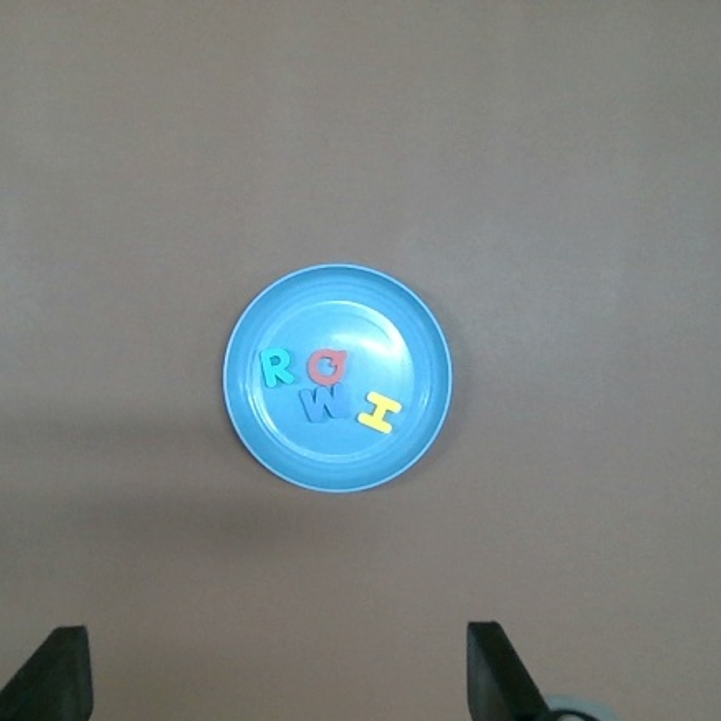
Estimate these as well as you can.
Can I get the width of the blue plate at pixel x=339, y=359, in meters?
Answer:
0.196 meters
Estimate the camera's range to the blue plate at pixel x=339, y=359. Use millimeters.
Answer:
568 millimeters
